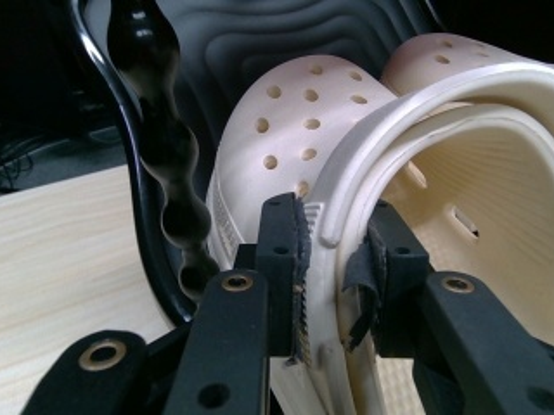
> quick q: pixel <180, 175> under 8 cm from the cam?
Nope.
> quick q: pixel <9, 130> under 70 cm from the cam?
Nope.
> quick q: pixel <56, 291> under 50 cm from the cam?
Yep.
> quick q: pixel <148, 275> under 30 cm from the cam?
Yep.
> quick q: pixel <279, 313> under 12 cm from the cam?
Yep.
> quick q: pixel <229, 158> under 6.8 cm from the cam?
Nope.
